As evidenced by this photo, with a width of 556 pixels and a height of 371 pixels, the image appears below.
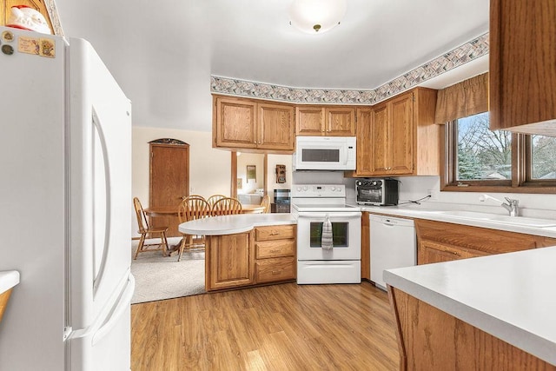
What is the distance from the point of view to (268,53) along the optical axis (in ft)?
7.93

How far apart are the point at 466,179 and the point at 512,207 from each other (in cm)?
64

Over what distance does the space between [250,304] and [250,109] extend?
85.4 inches

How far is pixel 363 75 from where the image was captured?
291cm

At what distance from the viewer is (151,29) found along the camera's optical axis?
2.07 m

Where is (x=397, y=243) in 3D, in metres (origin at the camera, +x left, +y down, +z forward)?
(-1.21, 0.59, 2.55)

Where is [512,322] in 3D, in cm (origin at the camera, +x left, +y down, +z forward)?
(-42, 24, 45)

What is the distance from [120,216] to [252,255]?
6.06 ft

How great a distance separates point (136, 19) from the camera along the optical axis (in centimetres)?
193

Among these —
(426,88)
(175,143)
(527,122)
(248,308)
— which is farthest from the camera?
(175,143)

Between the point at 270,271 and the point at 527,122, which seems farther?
the point at 270,271

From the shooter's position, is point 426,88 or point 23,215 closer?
point 23,215

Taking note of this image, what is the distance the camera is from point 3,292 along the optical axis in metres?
0.63

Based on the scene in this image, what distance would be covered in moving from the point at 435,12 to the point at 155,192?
5.56m

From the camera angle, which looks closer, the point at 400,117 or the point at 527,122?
the point at 527,122

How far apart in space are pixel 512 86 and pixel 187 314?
2.53m

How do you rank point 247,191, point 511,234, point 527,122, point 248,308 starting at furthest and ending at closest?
point 247,191 > point 248,308 > point 511,234 > point 527,122

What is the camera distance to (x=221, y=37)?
2.17 meters

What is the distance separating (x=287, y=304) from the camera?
240 centimetres

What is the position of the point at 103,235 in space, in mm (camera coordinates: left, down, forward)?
(613, 174, 885)

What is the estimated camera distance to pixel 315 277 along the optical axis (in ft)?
9.38

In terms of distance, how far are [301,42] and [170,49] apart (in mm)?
1243

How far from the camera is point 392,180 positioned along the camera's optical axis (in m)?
3.13
